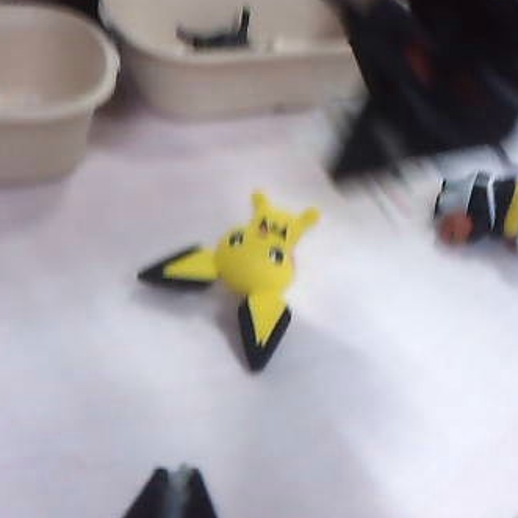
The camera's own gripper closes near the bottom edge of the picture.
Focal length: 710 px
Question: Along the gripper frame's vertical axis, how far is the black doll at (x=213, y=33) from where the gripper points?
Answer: 4.6 centimetres down.

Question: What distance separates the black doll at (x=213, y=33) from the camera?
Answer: About 46.4 centimetres.

